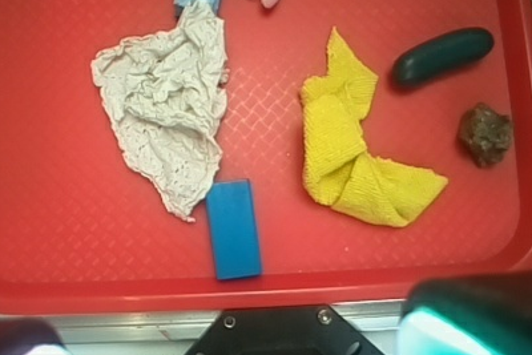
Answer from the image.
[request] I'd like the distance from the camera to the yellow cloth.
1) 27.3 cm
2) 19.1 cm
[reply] 1
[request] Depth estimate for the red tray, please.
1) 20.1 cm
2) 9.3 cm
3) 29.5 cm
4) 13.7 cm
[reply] 3
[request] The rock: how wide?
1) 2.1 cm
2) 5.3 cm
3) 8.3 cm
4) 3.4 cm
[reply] 4
